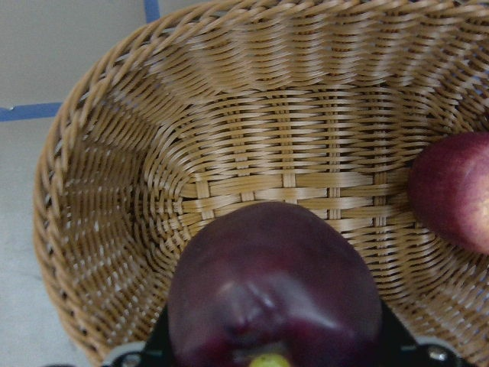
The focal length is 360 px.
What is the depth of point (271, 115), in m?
0.25
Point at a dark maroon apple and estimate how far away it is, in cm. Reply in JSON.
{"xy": [270, 290], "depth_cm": 11.0}
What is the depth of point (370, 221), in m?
0.27
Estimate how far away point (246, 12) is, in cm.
19.1
